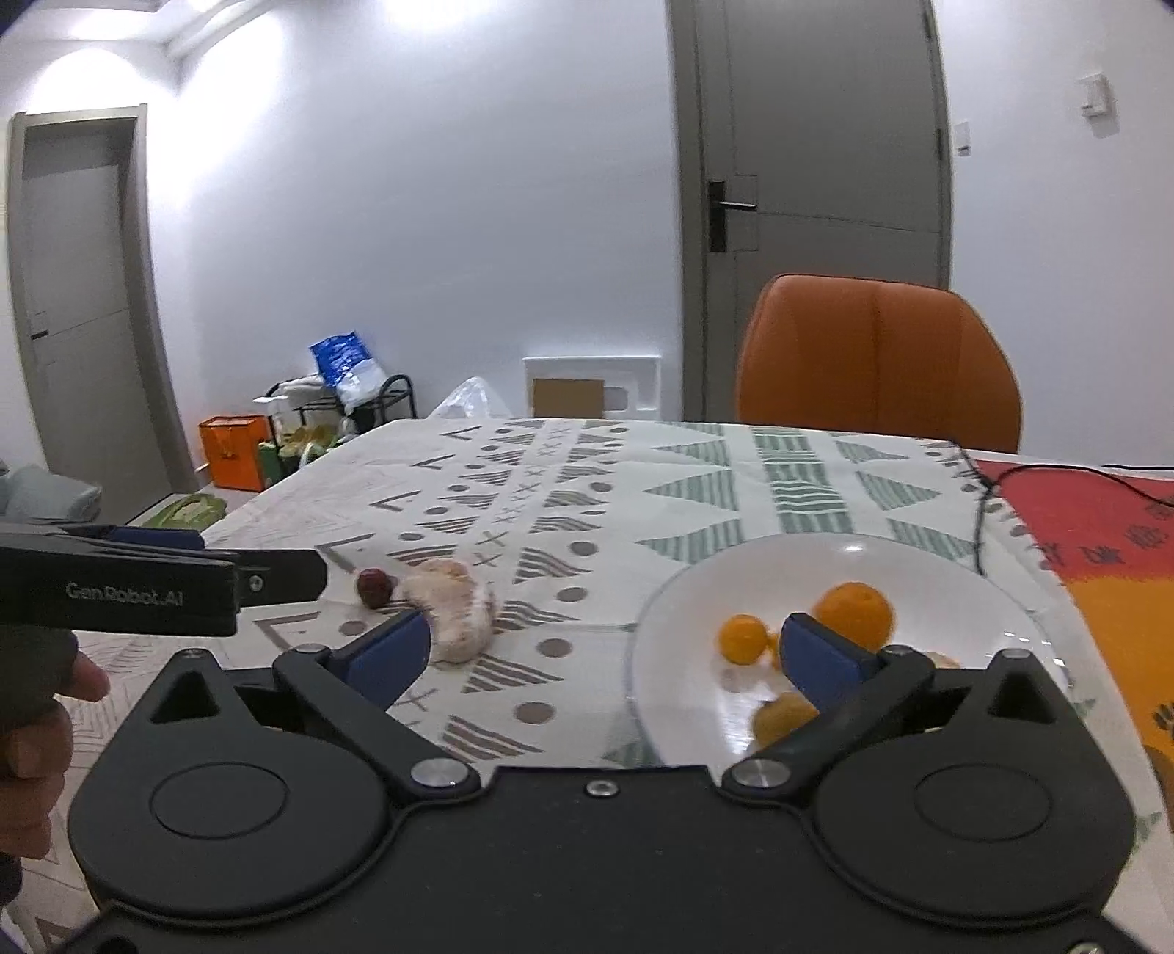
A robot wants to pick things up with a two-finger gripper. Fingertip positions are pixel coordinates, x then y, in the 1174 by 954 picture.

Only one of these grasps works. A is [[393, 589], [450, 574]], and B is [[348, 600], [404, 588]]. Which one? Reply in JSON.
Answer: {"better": "B", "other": "finger_hits_object"}

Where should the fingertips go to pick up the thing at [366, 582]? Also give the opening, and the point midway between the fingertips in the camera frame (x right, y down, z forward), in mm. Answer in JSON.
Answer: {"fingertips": [[344, 580], [410, 610]], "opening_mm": 66, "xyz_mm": [-142, 69, 318]}

